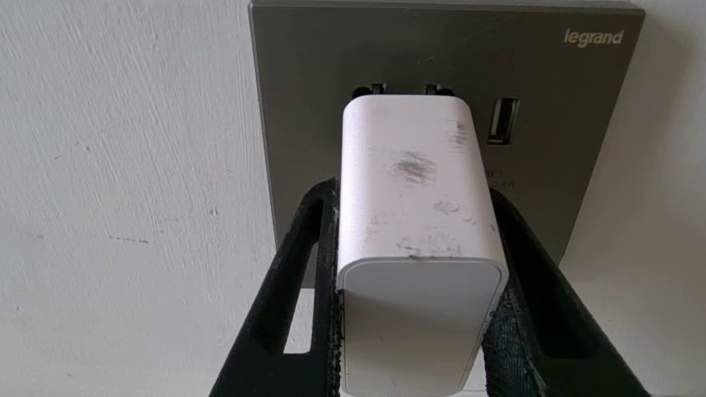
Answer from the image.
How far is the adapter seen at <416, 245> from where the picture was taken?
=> 9.4 centimetres
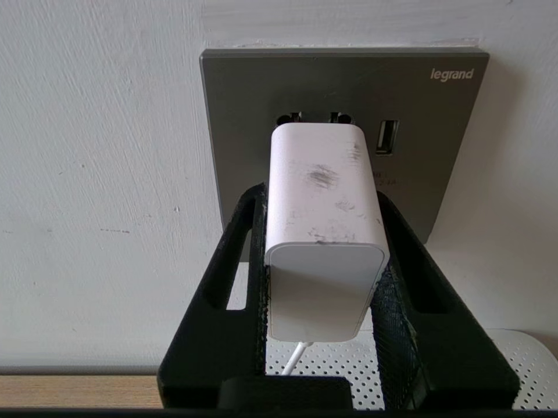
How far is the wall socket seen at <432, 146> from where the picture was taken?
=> 13.8 centimetres
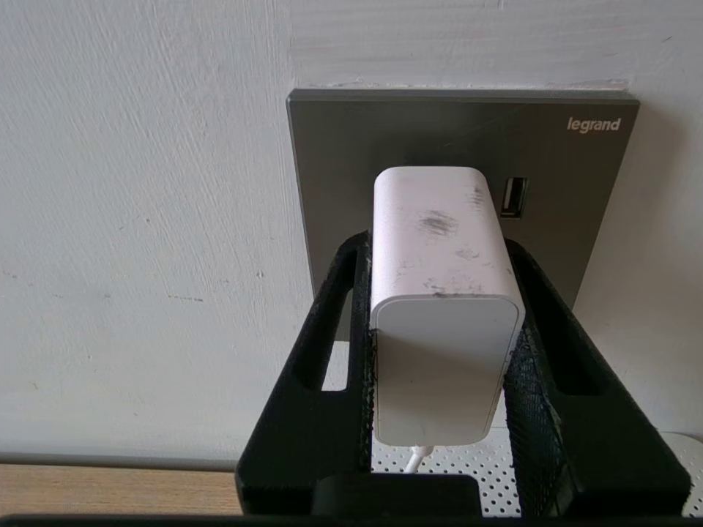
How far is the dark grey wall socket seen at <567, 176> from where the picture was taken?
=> 13.1 centimetres
